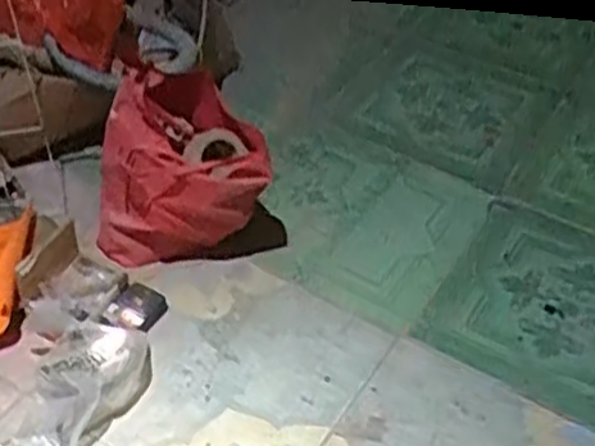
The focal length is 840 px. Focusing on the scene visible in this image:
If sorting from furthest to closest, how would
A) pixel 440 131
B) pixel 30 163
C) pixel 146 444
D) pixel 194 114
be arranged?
1. pixel 440 131
2. pixel 30 163
3. pixel 194 114
4. pixel 146 444

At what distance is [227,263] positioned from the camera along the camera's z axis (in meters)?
1.340

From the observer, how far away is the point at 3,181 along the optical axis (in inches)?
55.22

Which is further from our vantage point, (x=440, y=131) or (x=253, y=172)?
(x=440, y=131)

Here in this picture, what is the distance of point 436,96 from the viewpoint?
5.174 feet

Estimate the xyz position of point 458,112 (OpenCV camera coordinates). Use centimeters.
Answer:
(30.9, -21.3, 161.2)

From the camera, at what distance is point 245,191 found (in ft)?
4.059

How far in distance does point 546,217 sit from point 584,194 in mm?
87

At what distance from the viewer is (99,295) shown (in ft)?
4.140

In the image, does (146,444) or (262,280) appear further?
(262,280)

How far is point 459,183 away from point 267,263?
355 millimetres

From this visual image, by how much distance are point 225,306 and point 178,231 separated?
139mm

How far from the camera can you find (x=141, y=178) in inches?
47.58

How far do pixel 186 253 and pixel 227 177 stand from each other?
0.168 m

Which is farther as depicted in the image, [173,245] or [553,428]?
[173,245]

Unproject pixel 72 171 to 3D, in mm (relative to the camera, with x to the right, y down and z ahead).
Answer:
(-409, -94, 1517)

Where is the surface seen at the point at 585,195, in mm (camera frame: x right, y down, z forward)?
(513, -49, 1497)

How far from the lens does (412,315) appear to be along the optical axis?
1285 mm

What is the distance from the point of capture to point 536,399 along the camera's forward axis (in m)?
1.181

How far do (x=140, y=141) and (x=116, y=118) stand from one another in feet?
0.214

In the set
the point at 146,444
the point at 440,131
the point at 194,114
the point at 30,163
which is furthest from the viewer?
the point at 440,131

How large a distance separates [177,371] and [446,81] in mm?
723

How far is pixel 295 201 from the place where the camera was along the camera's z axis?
4.897ft
